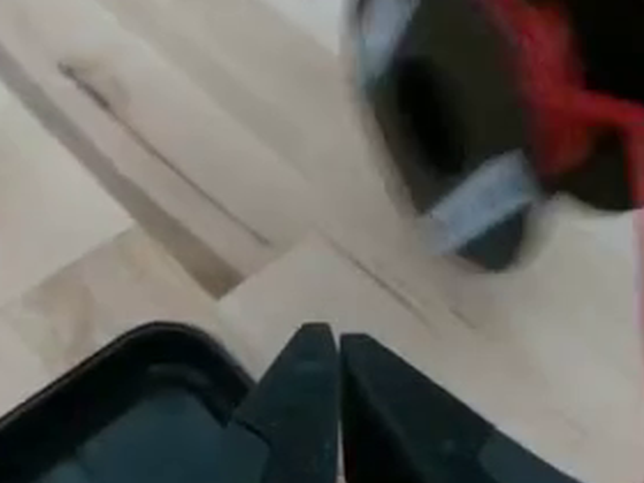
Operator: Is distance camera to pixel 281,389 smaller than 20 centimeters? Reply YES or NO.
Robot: YES
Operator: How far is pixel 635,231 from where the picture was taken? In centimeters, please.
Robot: About 20.4 centimeters from the camera.
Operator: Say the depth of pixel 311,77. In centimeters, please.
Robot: About 22.9 centimeters from the camera.
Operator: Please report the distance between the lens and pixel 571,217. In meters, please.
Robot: It's 0.205 meters away.
